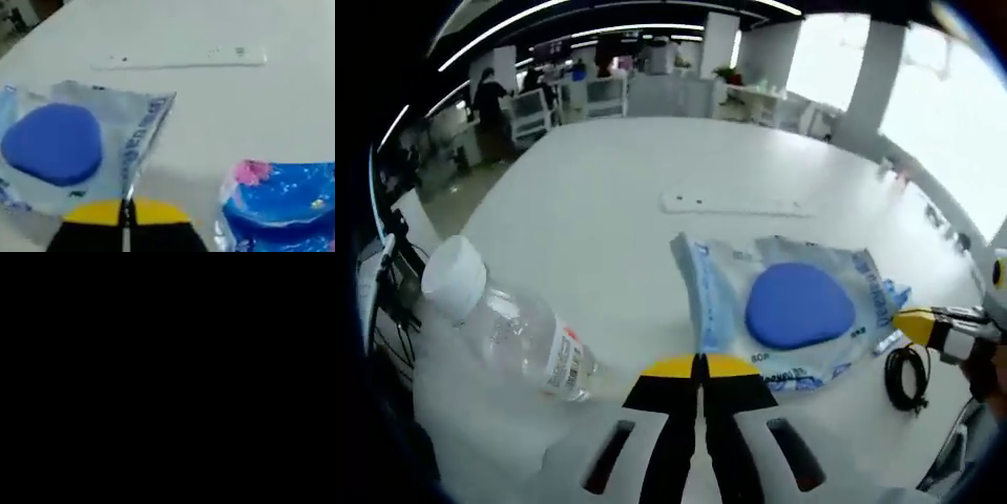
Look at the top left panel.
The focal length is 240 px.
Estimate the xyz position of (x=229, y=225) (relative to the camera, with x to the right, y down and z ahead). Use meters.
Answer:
(0.049, 0.076, 0.167)

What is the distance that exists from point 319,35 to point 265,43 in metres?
0.112

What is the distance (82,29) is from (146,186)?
528mm

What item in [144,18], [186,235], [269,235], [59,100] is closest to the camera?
[186,235]

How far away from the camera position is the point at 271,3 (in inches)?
17.88

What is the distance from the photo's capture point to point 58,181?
158 mm

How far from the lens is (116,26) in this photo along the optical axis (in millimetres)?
532

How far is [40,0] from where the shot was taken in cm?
280.6

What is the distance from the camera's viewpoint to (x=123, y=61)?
0.408 metres

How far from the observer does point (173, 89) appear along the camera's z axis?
12.88 inches

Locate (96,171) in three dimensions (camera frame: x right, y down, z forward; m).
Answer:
(-0.047, 0.032, 0.156)

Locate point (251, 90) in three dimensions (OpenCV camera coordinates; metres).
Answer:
(0.109, -0.042, 0.293)

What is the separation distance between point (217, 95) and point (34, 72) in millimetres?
412

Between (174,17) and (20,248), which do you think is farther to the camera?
(174,17)

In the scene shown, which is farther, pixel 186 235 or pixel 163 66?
pixel 163 66

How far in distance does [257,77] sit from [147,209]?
26.0 centimetres

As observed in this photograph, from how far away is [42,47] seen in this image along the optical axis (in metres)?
0.576

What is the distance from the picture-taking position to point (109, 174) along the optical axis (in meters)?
0.148

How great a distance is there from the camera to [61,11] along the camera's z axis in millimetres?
821

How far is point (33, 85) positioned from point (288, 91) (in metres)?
0.458

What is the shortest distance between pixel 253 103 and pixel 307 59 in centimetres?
12.8

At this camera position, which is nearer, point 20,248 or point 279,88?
point 20,248

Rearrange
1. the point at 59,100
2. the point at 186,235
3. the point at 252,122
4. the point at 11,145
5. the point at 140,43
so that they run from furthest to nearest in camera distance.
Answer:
the point at 140,43, the point at 252,122, the point at 59,100, the point at 11,145, the point at 186,235
